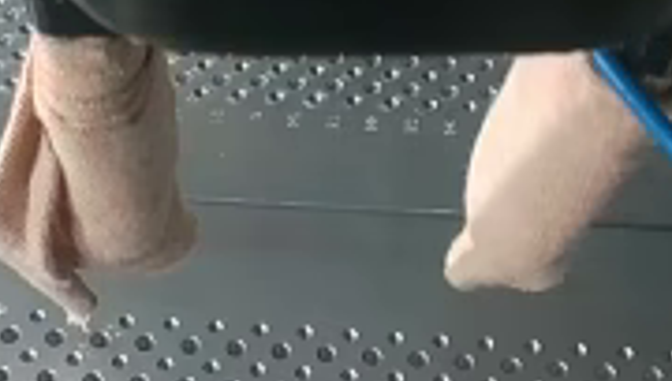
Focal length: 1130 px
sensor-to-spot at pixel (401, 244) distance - 53 centimetres
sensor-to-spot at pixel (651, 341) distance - 51 centimetres
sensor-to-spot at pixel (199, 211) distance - 54 centimetres
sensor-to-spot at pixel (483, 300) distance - 52 centimetres
